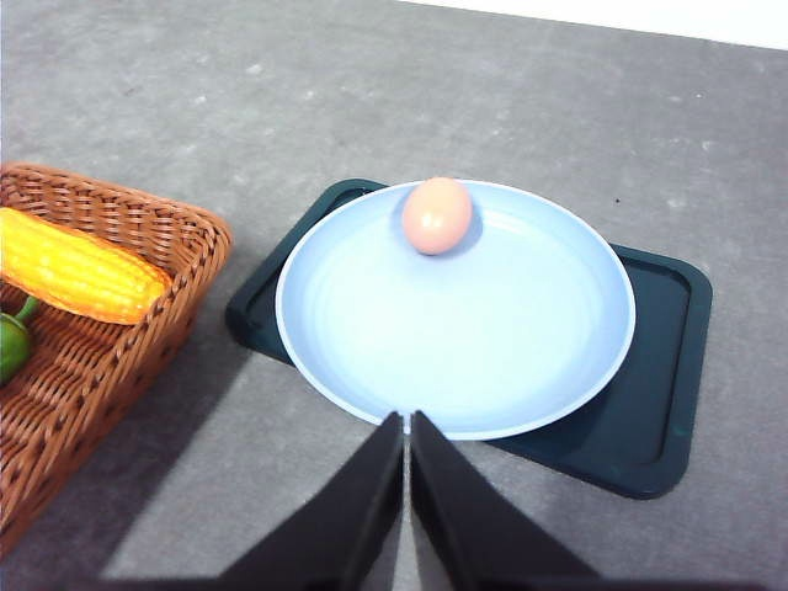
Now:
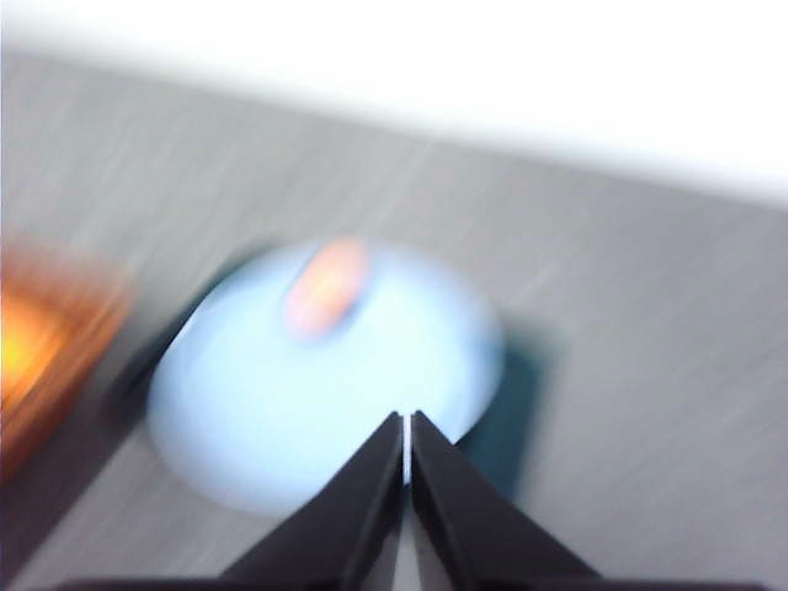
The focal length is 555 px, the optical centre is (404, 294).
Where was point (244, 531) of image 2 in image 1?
hidden
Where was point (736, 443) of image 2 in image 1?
out of view
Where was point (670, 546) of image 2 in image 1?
out of view
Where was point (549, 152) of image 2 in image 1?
[701, 38]
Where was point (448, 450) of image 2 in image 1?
on the gripper
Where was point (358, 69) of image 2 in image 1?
out of view
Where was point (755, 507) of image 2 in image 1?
out of view
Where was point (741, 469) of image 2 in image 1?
out of view
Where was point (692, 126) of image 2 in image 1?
out of view
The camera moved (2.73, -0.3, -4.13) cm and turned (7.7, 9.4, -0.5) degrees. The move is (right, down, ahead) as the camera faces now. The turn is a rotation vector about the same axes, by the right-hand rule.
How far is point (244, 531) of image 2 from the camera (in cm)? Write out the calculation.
In image 1: hidden, so can't triangulate
Depth by eye ≈ 30.2 cm
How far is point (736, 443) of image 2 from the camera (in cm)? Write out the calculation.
In image 1: out of view, so can't triangulate
Depth by eye ≈ 37.1 cm
